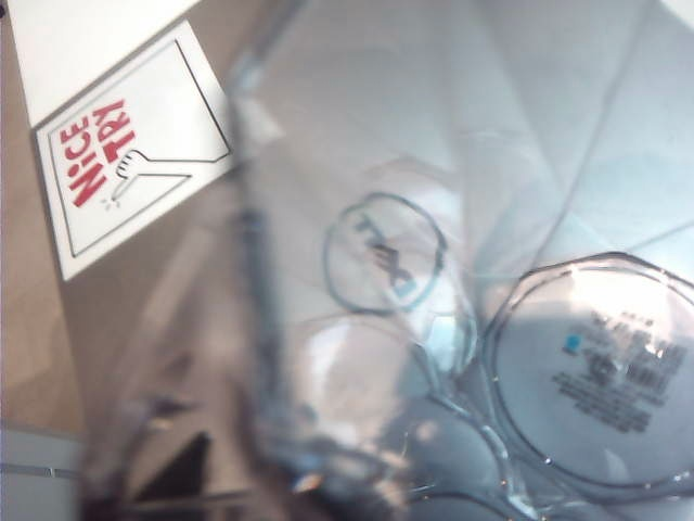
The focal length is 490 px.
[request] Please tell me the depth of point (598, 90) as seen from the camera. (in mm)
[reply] 139
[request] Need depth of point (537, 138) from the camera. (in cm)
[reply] 14.1
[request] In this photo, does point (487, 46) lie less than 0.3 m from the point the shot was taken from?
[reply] yes
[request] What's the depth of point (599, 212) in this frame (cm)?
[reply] 12.8
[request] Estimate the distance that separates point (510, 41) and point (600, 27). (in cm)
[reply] 2.5
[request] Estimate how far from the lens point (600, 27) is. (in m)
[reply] 0.146
